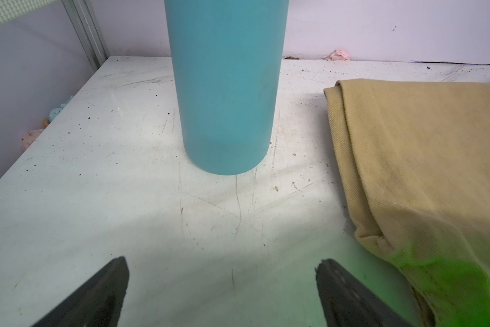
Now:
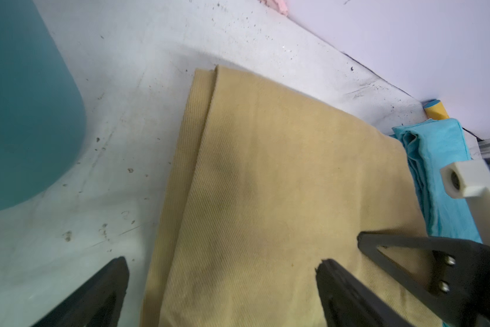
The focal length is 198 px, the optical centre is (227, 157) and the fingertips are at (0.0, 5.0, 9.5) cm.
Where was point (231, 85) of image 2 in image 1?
[351, 85]
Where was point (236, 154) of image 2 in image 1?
[373, 117]
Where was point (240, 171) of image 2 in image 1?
[381, 125]
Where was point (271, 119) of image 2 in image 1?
[388, 96]
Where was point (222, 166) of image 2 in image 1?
[366, 124]
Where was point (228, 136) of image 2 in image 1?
[362, 109]
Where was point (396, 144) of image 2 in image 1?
out of view
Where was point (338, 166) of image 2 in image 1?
[473, 117]
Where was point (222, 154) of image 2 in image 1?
[363, 119]
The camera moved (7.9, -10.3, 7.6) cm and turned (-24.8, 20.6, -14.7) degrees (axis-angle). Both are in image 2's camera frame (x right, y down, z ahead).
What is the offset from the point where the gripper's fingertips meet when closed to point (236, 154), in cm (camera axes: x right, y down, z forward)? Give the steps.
Same point in image 1: (373, 117)
Lens distortion: small
Corrected for the turn = (373, 117) rotated by (24.8, -20.6, 14.7) degrees = (311, 63)
Shift in y = 63 - 154 = -91 px
Pixels from centre = 63 - 157 = -94 px
Depth = (focal length · move down - pixels from centre · move ahead) / shift = (198 · (-10.3) - (-94) · 7.6) / (-91) = (-2039.4 - (-714.4)) / (-91) = -1325 / (-91) = 14.6 cm
Right of the camera = (x - centre x) · depth / focal length = (236 - 227) · 14.6 / 198 = 0.7 cm
Down from the camera = (y - centre y) · depth / focal length = (154 - 157) · 14.6 / 198 = -0.2 cm
From the fingertips = (right, down, depth) - fingertips = (0.7, -0.2, 14.6) - (0.0, 5.0, 9.5) = (0.7, -5.2, 5.1) cm
Is that point where the fingertips would close? no
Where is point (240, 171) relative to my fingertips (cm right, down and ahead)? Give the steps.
Same point in image 1: (381, 125)
Lens distortion: small
Corrected for the turn = (381, 125) rotated by (24.8, -20.6, 14.7) degrees = (313, 73)
Shift in y = 73 - 171 = -98 px
Pixels from centre = 73 - 157 = -84 px
Depth = (focal length · move down - pixels from centre · move ahead) / shift = (198 · (-10.3) - (-84) · 7.6) / (-98) = (-2039.4 - (-638.4)) / (-98) = -1401 / (-98) = 14.3 cm
Right of the camera = (x - centre x) · depth / focal length = (240 - 227) · 14.3 / 198 = 0.9 cm
Down from the camera = (y - centre y) · depth / focal length = (171 - 157) · 14.3 / 198 = 1.0 cm
From the fingertips = (right, down, depth) - fingertips = (0.9, 1.0, 14.3) - (0.0, 5.0, 9.5) = (0.9, -4.0, 4.8) cm
Is that point where the fingertips would close? no
